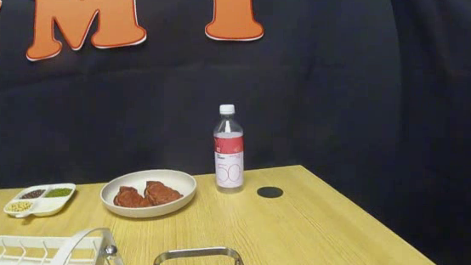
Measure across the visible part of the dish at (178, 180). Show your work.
True size ≈ 19.1 cm
Opposite edges: (101, 199), (195, 188)
Size in pixels = √((195 - 101)² + (199 - 188)²) = 95 px
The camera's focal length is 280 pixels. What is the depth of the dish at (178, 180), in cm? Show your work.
Depth = focal length · true size / size in pixels = 280 · 19.1 / 95 = 56.3 cm
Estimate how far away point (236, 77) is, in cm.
67.1
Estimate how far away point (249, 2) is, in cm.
60.1
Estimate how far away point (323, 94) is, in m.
0.694
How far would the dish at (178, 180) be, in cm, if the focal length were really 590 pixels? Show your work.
Depth = focal length · true size / size in pixels = 590 · 19.1 / 95 = 118.6 cm
